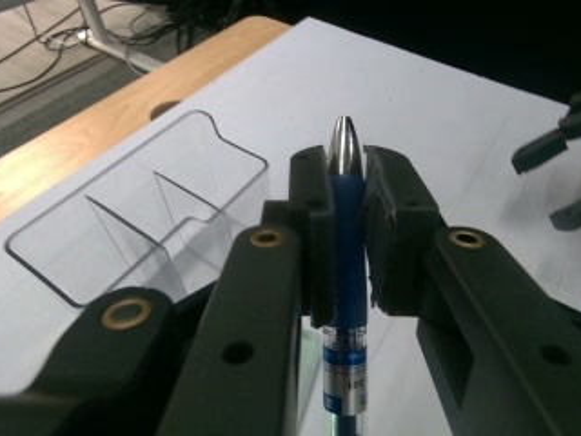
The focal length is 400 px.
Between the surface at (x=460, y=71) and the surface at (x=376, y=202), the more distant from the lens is the surface at (x=460, y=71).
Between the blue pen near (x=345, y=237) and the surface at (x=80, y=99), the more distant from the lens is the surface at (x=80, y=99).
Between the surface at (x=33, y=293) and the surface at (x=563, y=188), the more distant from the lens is the surface at (x=563, y=188).
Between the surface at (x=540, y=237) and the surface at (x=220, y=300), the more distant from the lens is the surface at (x=540, y=237).
